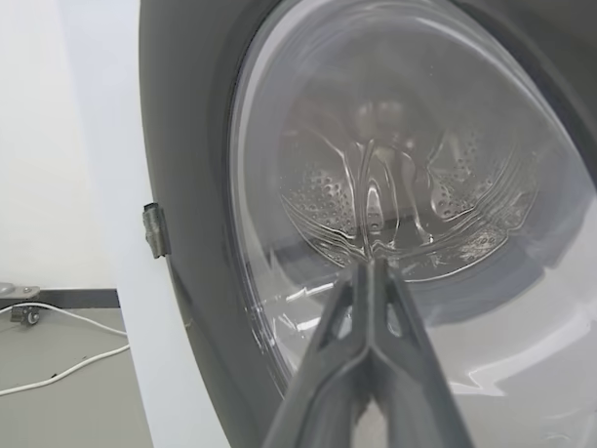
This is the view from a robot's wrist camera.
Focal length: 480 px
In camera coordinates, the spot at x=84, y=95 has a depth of 44.1 cm.
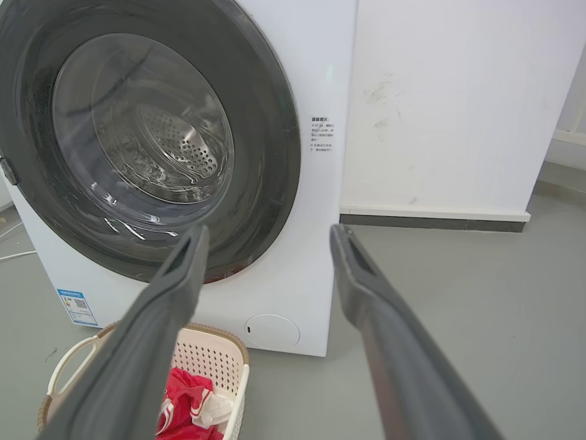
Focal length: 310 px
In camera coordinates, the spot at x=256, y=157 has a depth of 42.2 cm.
